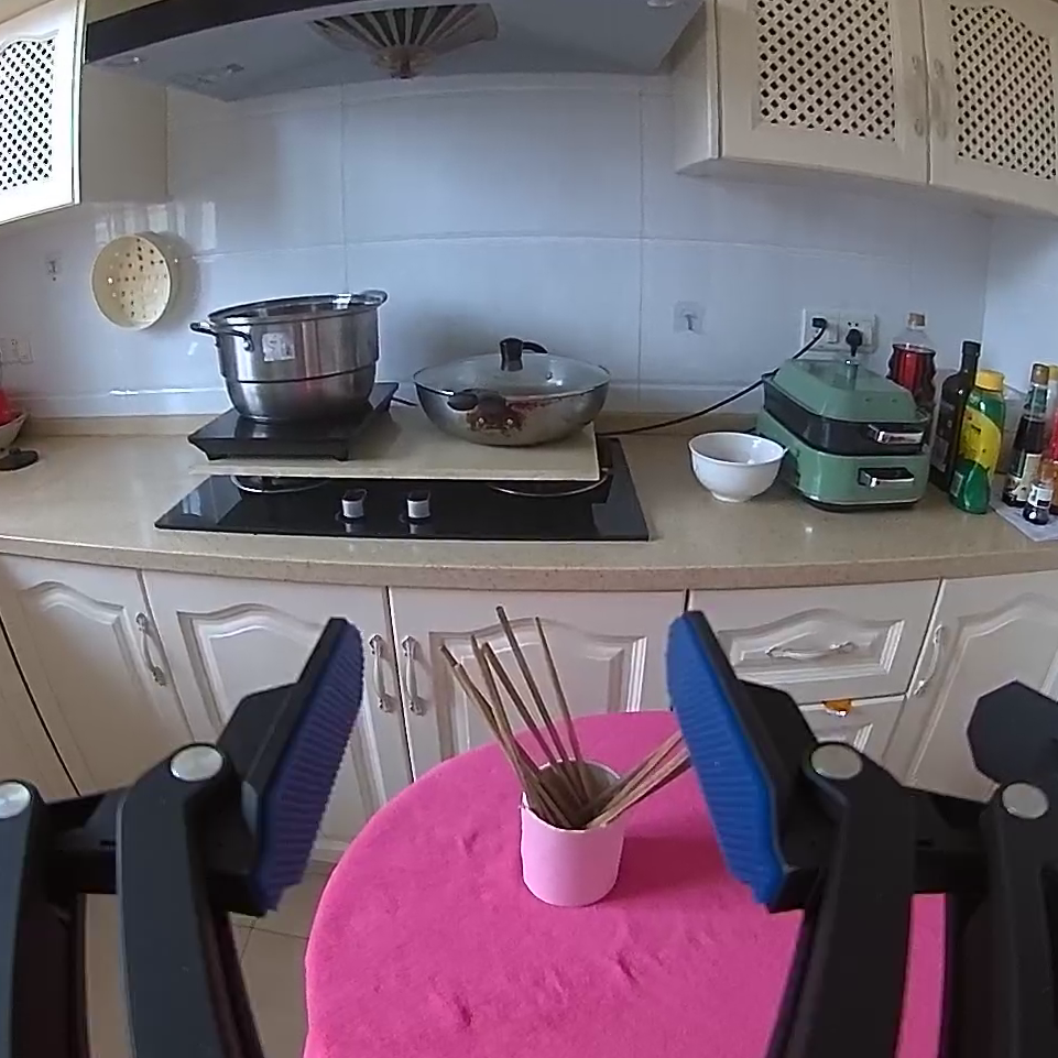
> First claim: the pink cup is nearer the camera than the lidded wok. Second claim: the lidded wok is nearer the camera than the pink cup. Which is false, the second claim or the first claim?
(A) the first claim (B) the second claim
B
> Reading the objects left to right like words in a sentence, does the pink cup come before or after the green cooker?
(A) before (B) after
A
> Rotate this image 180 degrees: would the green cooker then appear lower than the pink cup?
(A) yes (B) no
A
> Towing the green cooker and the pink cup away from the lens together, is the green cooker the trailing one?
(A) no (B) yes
A
